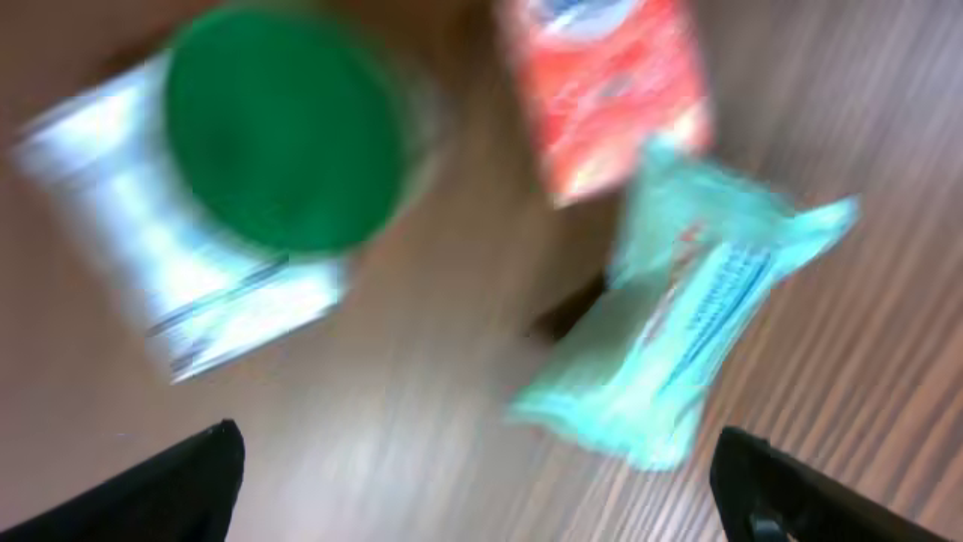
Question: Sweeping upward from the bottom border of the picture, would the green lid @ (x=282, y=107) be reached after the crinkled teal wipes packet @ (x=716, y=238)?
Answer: yes

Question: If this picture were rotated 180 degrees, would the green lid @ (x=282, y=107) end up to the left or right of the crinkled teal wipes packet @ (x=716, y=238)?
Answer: right

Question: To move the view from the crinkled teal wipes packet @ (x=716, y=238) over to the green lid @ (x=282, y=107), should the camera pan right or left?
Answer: left

